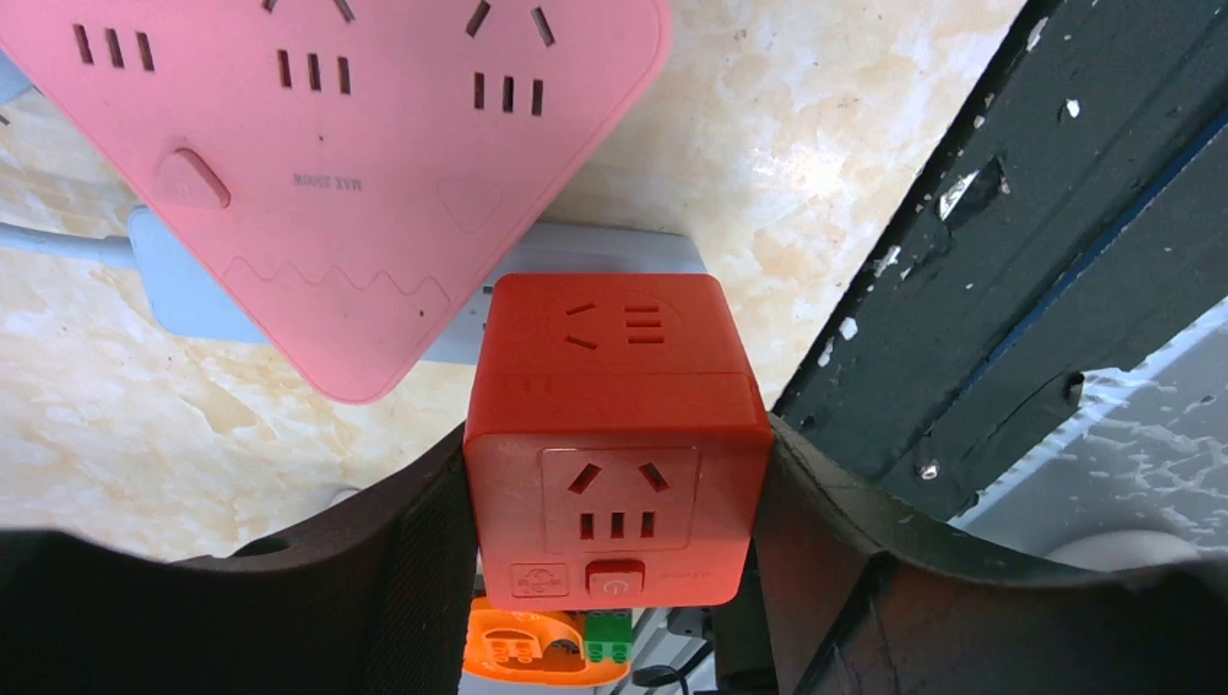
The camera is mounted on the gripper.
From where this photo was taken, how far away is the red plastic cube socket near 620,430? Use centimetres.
11.5
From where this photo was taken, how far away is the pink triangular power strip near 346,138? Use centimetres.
14.1
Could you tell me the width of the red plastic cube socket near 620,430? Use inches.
2.2
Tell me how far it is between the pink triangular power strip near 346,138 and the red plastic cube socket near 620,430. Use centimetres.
9.2
